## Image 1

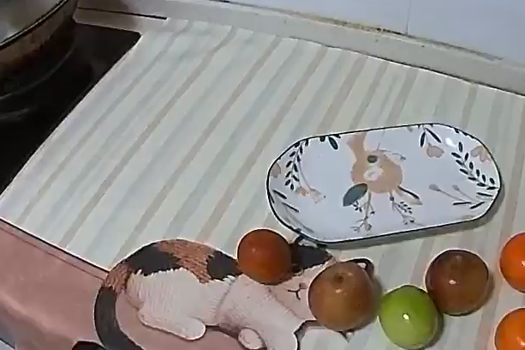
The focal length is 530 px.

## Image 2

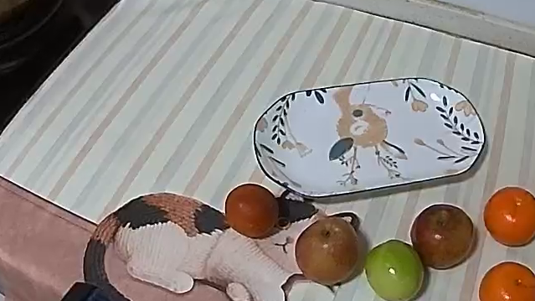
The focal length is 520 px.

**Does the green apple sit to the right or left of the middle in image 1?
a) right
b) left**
a

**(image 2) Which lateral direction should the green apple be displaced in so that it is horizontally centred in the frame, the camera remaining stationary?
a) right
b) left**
b

